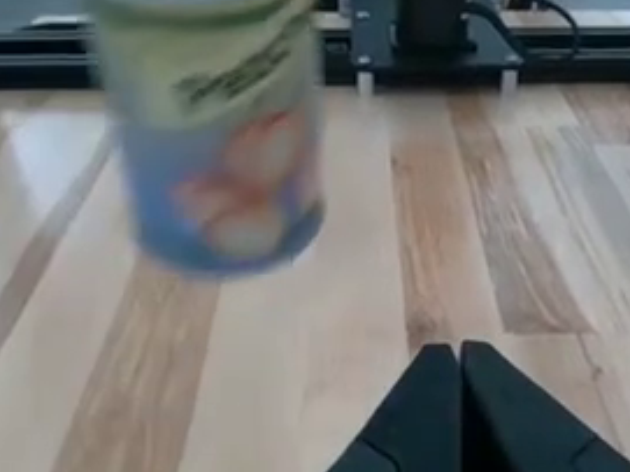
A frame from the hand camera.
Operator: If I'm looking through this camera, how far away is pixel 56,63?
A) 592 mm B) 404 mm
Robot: A)
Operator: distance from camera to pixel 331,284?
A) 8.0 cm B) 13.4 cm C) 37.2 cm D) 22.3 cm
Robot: C)
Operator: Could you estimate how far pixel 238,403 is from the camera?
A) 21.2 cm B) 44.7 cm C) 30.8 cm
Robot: C)
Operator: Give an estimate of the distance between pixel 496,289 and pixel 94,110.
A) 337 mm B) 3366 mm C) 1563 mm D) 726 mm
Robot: A)
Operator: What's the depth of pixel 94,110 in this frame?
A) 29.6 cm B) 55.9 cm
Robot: B)
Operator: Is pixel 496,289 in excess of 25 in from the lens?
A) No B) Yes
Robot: A)
